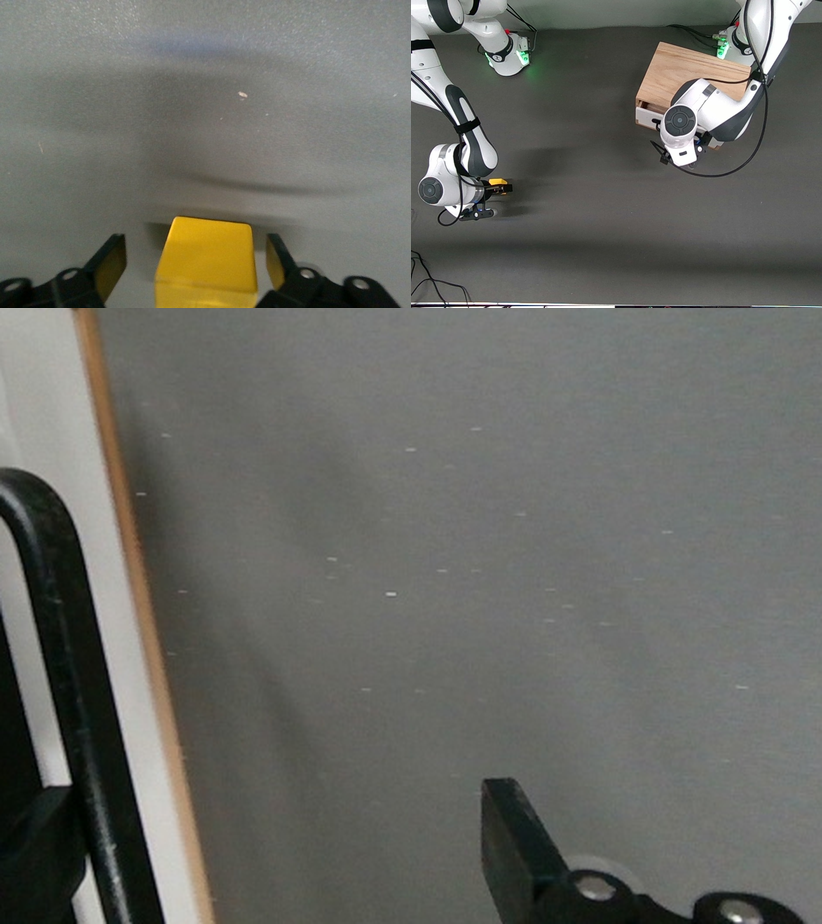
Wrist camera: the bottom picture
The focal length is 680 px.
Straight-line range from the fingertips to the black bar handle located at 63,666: 7 centimeters.
